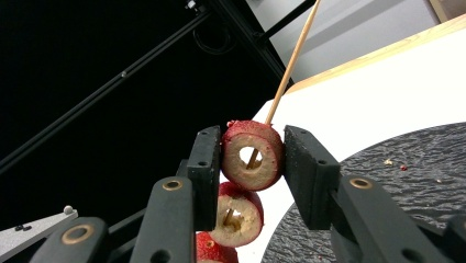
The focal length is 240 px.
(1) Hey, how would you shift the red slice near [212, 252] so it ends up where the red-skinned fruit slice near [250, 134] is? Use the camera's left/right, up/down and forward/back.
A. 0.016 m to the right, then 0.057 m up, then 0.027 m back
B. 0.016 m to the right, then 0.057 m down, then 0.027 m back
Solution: A
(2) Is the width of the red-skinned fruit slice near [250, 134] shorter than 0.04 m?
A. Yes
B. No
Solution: A
